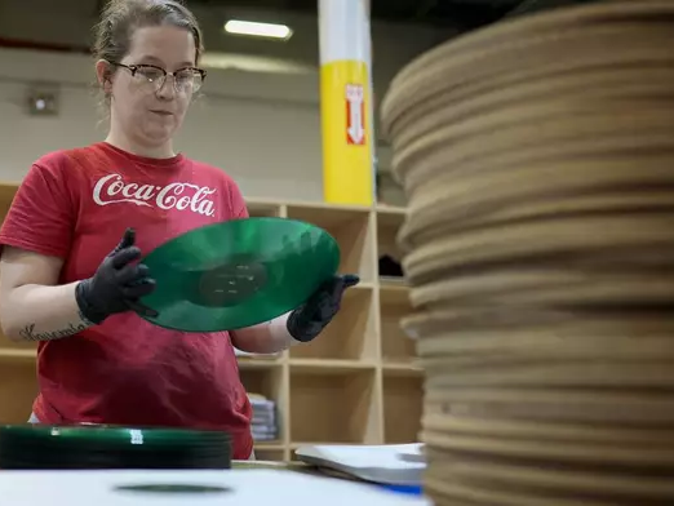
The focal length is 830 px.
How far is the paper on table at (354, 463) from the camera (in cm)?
87.8
